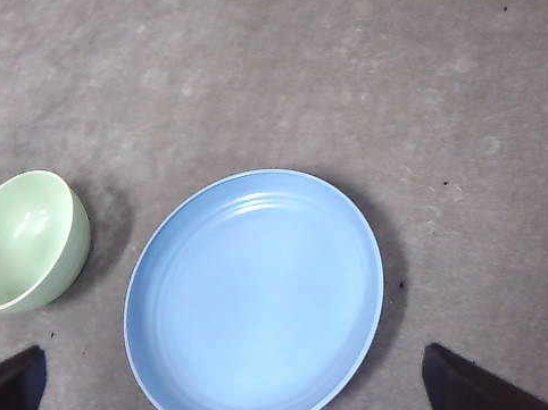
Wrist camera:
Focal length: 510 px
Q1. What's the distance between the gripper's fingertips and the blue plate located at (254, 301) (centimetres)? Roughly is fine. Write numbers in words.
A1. Twenty-six centimetres

